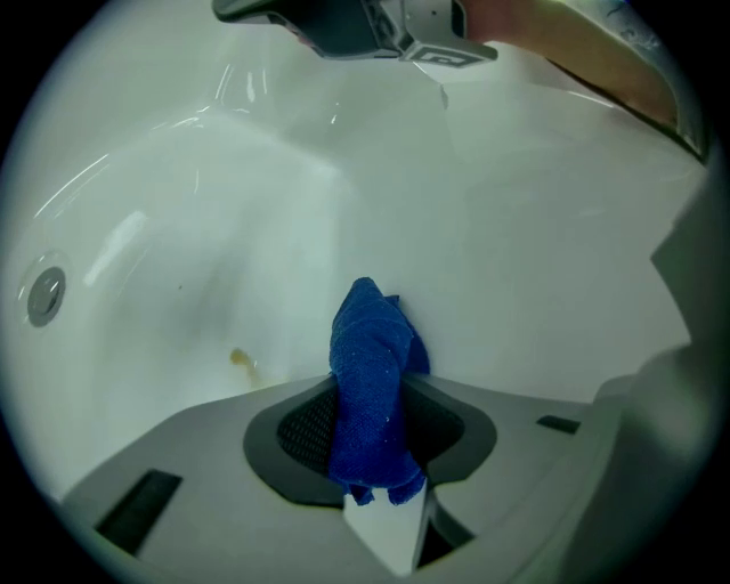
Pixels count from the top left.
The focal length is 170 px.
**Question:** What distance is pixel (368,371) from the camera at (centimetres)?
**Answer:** Close to 9.2 cm.

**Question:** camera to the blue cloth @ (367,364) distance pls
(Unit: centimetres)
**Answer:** Estimated at 9.4 cm.

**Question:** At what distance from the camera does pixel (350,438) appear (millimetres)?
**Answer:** 77 mm, roughly.

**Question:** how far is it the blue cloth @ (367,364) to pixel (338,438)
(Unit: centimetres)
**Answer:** Roughly 4.7 cm.

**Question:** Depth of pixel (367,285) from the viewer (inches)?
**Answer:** 4.9 in or so.

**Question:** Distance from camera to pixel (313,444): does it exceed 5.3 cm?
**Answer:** yes

